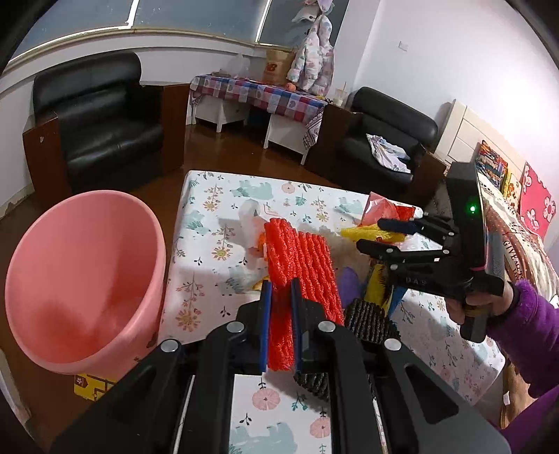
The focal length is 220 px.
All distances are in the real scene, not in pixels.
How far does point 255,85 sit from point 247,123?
0.720 meters

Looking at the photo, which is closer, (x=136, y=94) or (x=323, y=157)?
(x=136, y=94)

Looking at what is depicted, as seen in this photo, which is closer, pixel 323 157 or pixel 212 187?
pixel 212 187

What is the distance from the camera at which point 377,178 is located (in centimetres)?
127.4

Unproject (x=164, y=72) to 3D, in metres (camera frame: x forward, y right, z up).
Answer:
(1.220, -0.959, 1.303)

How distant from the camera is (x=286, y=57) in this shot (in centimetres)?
139.9

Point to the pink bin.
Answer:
(84,276)

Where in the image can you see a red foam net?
(300, 265)

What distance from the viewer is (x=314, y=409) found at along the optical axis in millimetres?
135

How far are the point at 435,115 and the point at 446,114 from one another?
12.6cm

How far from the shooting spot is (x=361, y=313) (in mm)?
169

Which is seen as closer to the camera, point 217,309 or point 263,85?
point 217,309

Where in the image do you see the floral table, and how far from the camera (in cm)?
(224,210), 29.0 cm

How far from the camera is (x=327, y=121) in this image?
50.68 inches

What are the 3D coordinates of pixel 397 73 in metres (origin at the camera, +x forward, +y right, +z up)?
(1.333, 1.049, 1.406)

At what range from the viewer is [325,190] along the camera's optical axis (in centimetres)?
38.4

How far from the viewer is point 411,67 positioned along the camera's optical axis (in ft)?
4.018

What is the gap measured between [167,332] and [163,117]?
3.574 feet

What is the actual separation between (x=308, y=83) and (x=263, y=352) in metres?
1.985

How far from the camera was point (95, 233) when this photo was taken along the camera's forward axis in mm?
216
